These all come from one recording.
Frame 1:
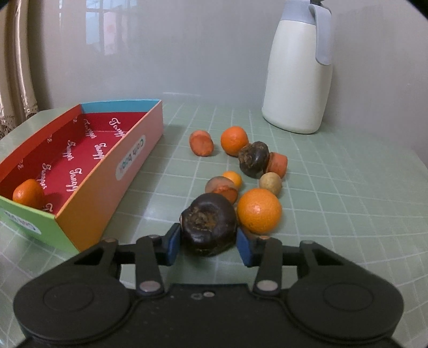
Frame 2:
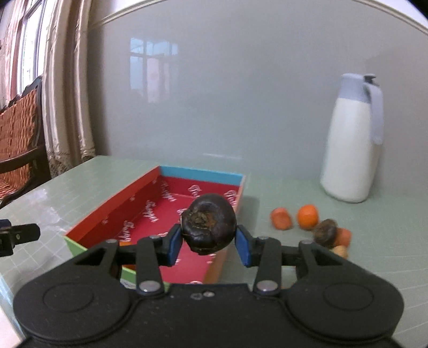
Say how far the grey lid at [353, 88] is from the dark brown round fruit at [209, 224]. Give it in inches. 14.8
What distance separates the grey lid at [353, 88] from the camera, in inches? 10.8
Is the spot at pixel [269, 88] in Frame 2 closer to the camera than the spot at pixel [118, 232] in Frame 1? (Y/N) N
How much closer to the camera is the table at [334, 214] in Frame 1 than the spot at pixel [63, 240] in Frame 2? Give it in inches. 2.2
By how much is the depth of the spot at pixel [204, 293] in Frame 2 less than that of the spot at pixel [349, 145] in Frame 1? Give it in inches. 10.7
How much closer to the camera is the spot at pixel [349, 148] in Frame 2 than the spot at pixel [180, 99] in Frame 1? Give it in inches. 6.2
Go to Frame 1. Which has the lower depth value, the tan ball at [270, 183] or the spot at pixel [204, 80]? tan ball at [270, 183]
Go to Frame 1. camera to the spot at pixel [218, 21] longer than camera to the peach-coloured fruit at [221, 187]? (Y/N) Y
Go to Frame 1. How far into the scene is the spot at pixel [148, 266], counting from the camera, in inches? 2.7
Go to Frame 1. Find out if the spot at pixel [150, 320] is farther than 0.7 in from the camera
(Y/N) Y
